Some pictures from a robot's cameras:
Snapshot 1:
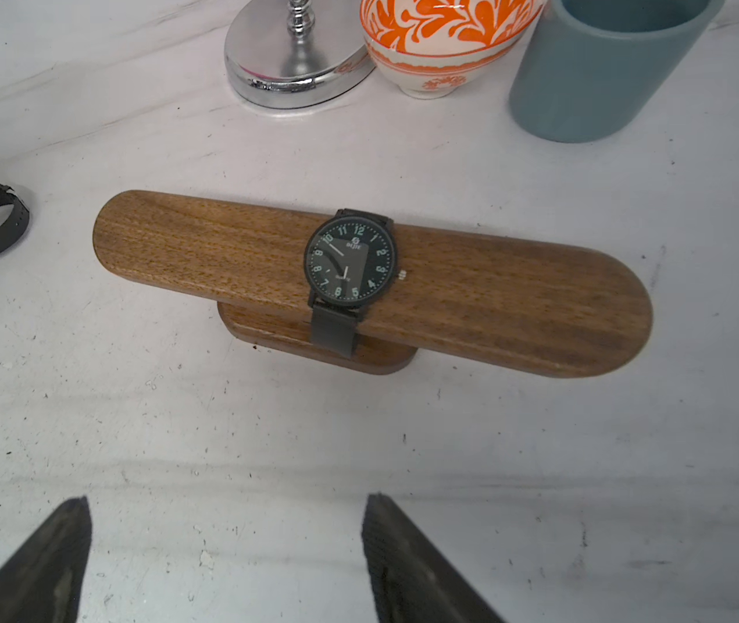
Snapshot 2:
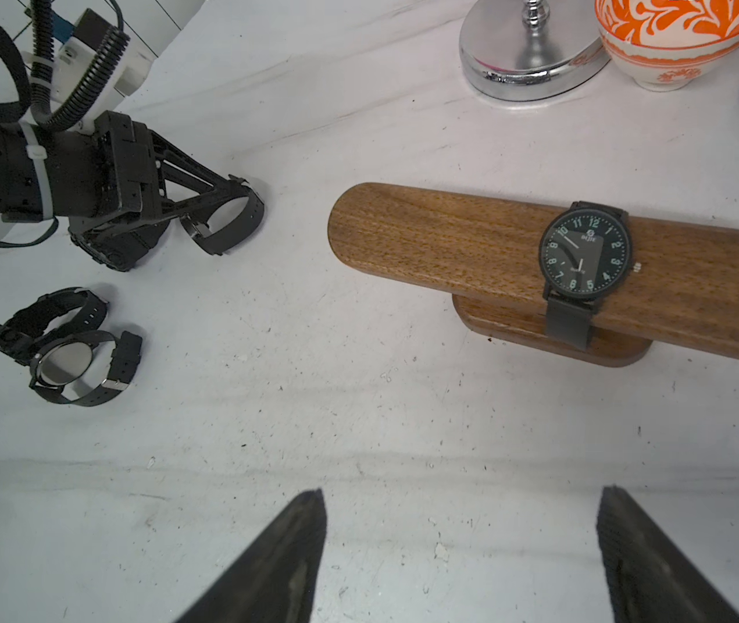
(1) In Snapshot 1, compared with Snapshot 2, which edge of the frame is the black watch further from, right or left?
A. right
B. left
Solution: A.
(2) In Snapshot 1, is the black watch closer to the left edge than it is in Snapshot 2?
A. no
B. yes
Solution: B.
